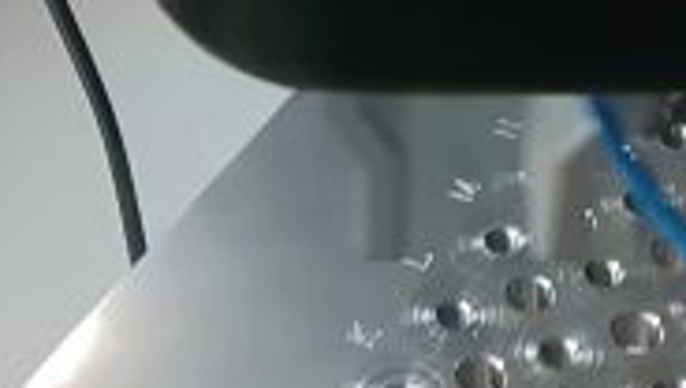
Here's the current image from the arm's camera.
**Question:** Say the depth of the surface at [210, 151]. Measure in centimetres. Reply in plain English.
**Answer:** The camera sees the surface at [210, 151] at a depth of 129.5 centimetres.

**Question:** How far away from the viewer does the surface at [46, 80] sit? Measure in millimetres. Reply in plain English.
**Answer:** From the viewpoint of this photo, the surface at [46, 80] is 1410 millimetres away.

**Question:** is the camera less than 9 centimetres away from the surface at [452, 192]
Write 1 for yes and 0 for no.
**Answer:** 0

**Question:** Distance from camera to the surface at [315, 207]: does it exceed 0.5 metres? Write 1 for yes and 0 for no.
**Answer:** 0

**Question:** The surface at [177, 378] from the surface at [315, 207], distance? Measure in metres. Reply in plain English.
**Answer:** Taking depth into account, the surface at [177, 378] and the surface at [315, 207] are 0.046 metres apart.

